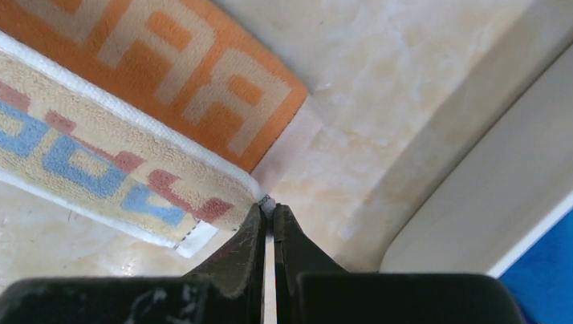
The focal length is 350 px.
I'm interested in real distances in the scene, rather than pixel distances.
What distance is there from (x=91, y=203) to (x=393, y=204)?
0.184m

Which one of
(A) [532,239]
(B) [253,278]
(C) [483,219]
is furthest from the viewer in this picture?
(C) [483,219]

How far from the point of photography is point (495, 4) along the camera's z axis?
0.190 metres

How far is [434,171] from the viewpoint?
0.764 ft

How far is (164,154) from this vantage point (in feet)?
0.457

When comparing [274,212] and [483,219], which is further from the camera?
[483,219]

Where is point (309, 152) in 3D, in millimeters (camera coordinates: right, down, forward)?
(13, -5, 203)

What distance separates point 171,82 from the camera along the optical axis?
0.531ft

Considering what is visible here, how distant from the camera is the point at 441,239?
202 mm

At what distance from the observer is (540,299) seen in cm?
21.4

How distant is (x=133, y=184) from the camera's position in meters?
0.176

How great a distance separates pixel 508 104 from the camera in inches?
8.81

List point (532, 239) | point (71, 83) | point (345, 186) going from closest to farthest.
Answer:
point (71, 83)
point (532, 239)
point (345, 186)

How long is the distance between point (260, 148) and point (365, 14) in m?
0.088

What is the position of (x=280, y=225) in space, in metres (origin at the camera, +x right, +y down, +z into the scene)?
(-0.002, 0.021, 0.113)

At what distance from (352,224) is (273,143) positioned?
8.8cm

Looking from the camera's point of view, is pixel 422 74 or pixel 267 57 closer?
pixel 267 57

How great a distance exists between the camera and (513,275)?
0.200 metres

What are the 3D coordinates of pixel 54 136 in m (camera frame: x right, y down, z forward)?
(-0.107, -0.012, 0.157)

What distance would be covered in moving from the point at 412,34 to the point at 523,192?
0.099 m

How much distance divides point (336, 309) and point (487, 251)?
168mm

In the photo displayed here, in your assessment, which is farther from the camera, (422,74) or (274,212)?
(422,74)

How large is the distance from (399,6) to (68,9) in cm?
15.3
